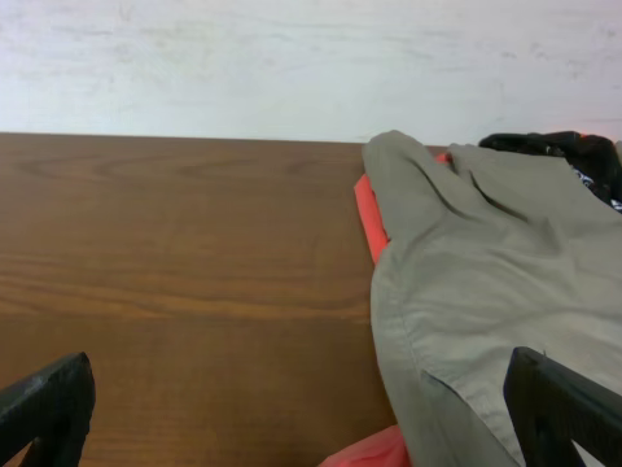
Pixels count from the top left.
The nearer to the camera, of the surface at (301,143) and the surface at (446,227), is the surface at (446,227).
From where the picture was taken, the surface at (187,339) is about 302 mm away.
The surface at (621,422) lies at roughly 66 mm from the camera.
